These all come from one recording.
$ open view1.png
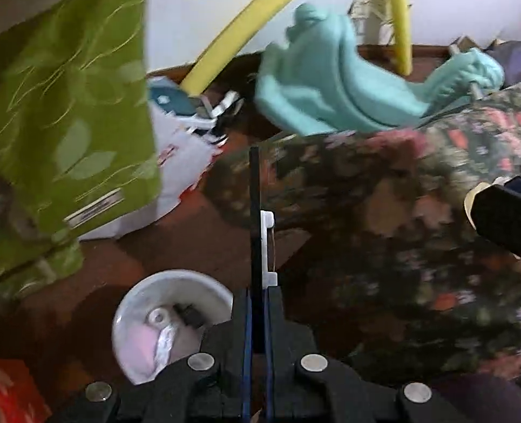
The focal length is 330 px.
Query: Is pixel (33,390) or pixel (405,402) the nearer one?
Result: pixel (405,402)
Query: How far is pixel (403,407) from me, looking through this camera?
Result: about 6.0 centimeters
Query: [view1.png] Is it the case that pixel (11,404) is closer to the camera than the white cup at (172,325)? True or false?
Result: true
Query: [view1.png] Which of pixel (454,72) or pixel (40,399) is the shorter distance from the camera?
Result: pixel (40,399)
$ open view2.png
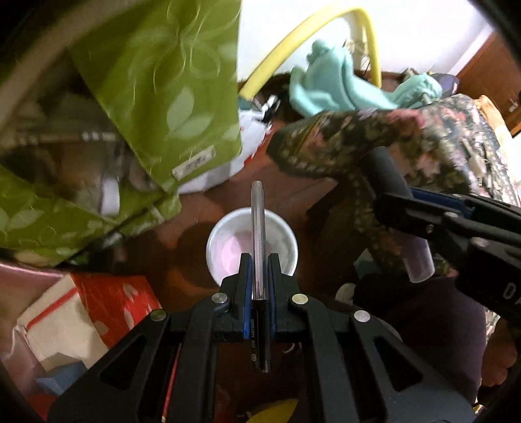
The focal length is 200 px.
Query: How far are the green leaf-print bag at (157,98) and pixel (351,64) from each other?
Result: about 65.7 centimeters
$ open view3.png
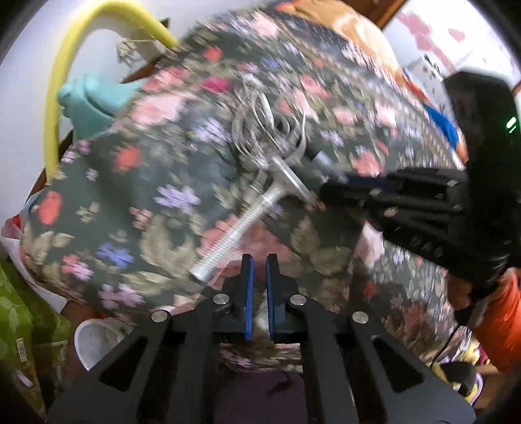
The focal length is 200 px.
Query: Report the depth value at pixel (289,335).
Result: about 6.2 centimeters
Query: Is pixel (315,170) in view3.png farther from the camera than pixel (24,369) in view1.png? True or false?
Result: false
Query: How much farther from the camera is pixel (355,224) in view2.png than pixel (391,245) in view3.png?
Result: 15.0 centimeters
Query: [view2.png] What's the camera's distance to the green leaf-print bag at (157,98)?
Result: about 12.6 centimeters
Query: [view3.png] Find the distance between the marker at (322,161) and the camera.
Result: about 15.5 centimeters
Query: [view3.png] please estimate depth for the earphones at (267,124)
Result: about 16.0 centimeters
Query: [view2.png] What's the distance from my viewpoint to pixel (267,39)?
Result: about 52.3 centimeters
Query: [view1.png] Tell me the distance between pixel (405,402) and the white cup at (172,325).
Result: about 57.6 centimeters
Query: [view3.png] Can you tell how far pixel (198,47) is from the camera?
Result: about 19.2 centimeters
